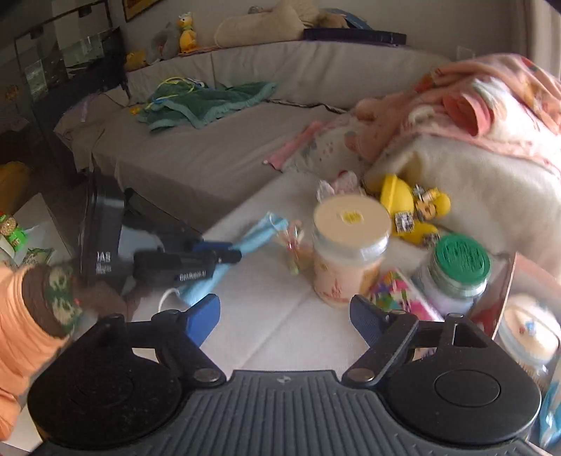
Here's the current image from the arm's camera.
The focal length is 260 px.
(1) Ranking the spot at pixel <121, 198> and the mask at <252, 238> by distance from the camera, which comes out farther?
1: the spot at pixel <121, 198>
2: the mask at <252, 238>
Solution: 2
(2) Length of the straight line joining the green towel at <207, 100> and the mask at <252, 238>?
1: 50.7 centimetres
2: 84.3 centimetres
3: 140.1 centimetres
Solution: 2
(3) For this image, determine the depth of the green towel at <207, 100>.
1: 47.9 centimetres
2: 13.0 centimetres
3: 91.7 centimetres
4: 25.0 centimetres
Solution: 3
